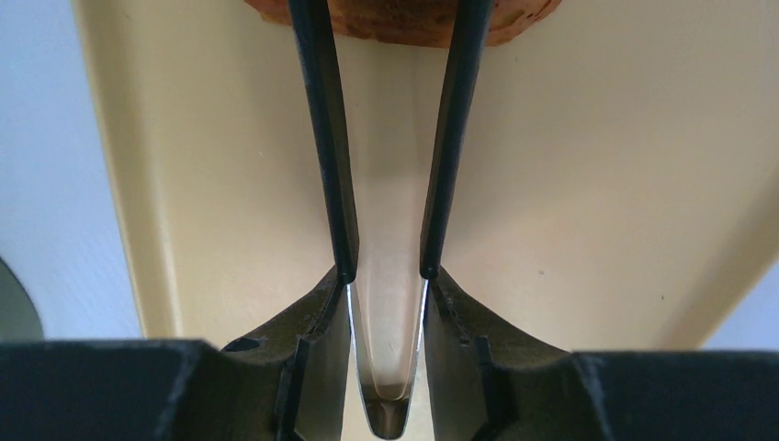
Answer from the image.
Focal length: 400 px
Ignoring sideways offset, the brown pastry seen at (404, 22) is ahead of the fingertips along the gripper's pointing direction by 0.9 in.
